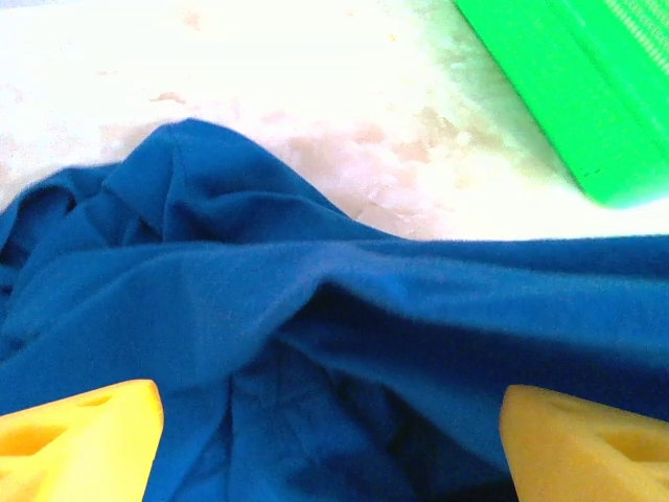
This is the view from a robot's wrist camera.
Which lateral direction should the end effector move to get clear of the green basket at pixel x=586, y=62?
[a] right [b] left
[b] left
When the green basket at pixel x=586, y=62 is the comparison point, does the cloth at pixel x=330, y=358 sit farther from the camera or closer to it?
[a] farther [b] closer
[b] closer
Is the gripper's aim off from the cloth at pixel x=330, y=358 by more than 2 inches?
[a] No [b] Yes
[a] No
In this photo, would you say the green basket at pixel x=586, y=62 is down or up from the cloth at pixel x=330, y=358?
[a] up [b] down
[a] up
